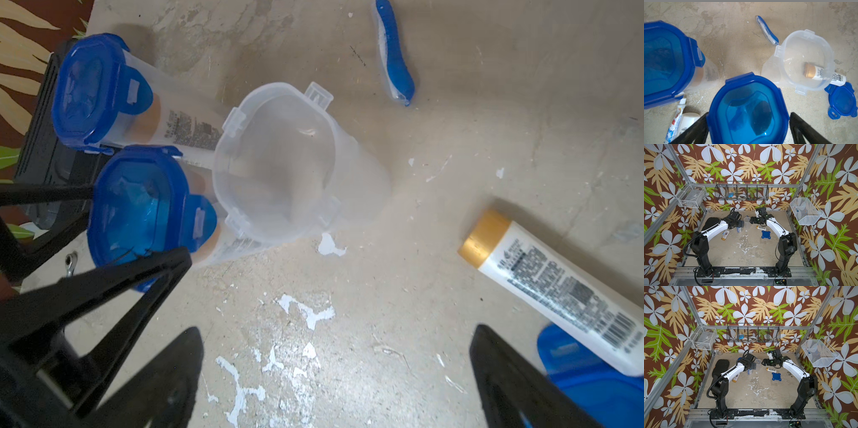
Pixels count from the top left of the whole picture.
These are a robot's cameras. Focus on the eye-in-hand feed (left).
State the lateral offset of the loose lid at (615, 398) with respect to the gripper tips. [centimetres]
Something like 18.4 centimetres right.
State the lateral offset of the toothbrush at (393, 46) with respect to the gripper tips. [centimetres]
Something like 5.3 centimetres right.
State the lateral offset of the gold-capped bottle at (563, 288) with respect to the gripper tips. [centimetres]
Something like 15.1 centimetres right.
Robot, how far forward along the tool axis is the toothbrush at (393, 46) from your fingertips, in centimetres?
It's 23.0 centimetres.
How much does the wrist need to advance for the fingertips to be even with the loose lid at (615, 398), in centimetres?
4.7 centimetres ahead.
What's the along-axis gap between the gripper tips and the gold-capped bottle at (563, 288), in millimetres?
About 78 millimetres along the axis.
